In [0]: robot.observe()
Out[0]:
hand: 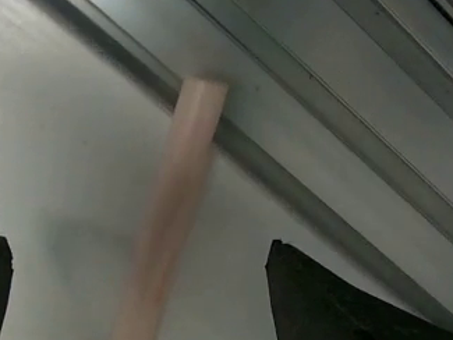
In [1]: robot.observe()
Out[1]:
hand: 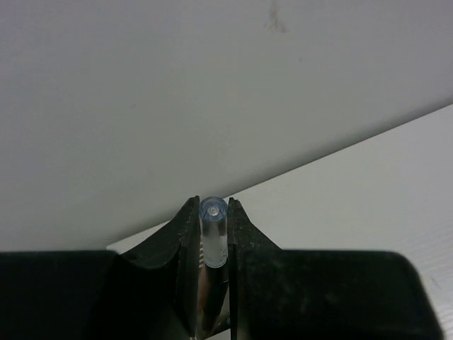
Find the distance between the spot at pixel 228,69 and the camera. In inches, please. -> ~9.3in
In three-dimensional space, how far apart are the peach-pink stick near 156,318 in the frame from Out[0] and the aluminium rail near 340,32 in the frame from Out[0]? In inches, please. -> ~4.2in
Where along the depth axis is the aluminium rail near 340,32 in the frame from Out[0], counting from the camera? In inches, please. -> ~6.3in
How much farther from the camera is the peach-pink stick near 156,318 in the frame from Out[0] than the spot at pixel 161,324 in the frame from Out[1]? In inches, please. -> 4.7in
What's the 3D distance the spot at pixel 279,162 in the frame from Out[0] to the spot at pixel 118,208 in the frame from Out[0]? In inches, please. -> ~2.0in
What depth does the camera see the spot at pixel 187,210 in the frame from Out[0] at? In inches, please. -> ~6.7in
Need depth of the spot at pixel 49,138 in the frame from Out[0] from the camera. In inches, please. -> ~6.2in
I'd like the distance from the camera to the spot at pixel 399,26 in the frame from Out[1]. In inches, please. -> ~10.0in
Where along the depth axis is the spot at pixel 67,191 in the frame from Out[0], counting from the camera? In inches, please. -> ~6.5in
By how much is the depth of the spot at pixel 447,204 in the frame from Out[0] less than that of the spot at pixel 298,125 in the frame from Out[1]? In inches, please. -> 5.2in
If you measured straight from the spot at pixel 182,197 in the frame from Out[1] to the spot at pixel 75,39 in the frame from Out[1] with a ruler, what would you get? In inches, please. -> ~8.3in
